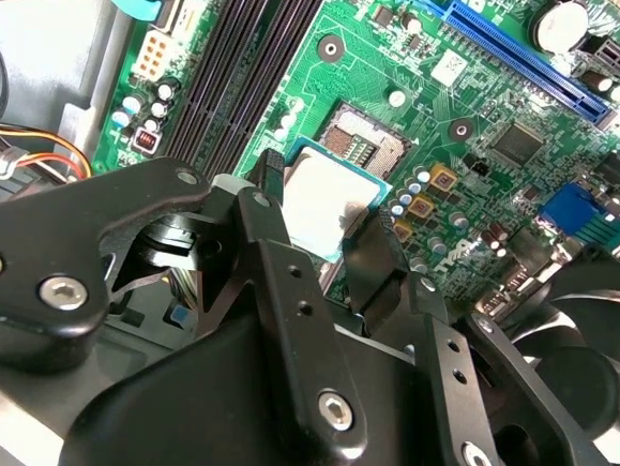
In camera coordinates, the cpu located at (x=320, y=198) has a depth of 15 cm.
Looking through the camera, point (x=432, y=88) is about 20 cm away.
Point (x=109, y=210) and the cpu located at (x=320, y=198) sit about 8 cm from each other.
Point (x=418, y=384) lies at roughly 9 cm from the camera.
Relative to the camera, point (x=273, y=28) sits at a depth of 18 cm.
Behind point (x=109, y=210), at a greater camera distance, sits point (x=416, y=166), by 14 cm.
